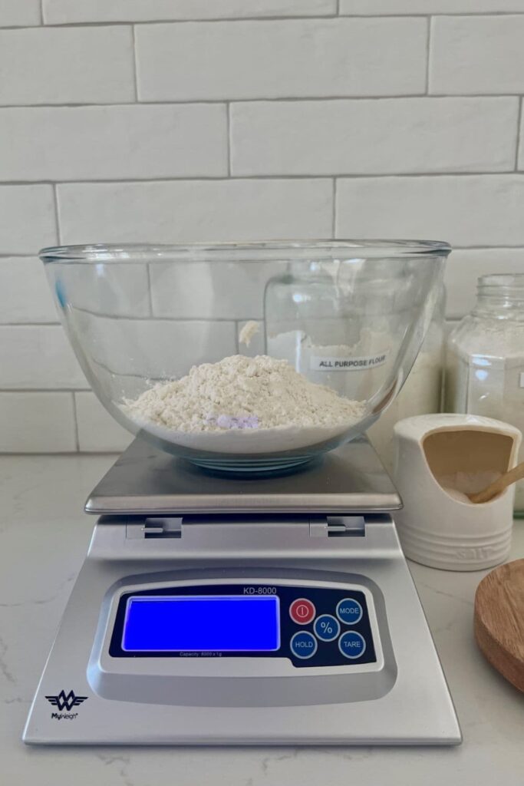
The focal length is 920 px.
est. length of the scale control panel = 13.2 cm.
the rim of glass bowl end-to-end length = 22.6 cm.
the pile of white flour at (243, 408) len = 13.7 cm.
